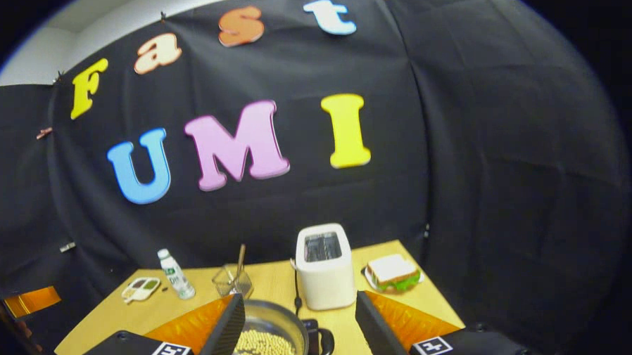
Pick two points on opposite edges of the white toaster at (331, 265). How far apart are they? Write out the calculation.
Physical span ≈ 11.7 cm
Edges: (297, 270), (351, 263)
Apparent span = √((351 - 297)² + (270 - 263)²) = 54 px
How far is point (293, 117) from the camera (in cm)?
82.5
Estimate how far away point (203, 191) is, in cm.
88.7
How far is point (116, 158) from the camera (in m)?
0.750
